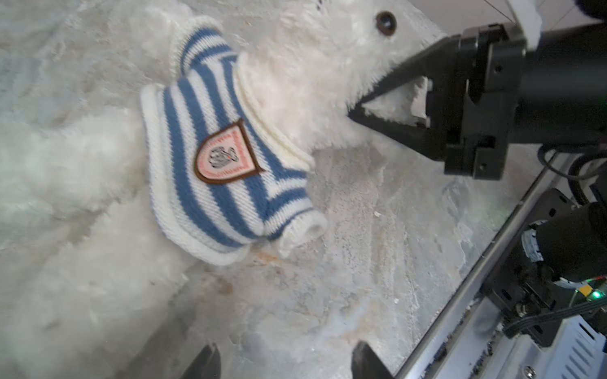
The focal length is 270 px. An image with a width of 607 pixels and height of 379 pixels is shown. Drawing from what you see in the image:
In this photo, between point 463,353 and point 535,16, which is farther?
point 463,353

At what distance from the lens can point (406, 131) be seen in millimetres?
199

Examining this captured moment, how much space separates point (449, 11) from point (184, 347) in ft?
2.247

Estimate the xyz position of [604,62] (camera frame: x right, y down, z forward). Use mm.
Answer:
(137, -55, 139)

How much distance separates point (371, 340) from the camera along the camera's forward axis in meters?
0.234

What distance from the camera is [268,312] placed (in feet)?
0.724

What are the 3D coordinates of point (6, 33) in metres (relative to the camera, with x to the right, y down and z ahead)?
(-0.317, -0.157, 0.276)

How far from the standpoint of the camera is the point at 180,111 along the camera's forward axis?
6.52 inches

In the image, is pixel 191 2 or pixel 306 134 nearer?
pixel 306 134

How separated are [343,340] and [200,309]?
0.120m

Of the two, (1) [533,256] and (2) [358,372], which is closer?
(2) [358,372]

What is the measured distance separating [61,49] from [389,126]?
350 mm

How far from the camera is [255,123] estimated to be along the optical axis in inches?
6.58

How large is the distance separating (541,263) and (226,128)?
34.7 centimetres

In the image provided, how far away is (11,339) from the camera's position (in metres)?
0.166

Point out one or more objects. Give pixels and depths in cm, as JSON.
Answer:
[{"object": "shield-shaped badge", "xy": [224, 155], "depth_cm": 15.7}]

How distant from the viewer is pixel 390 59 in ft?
0.613

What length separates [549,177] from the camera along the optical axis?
0.399 metres
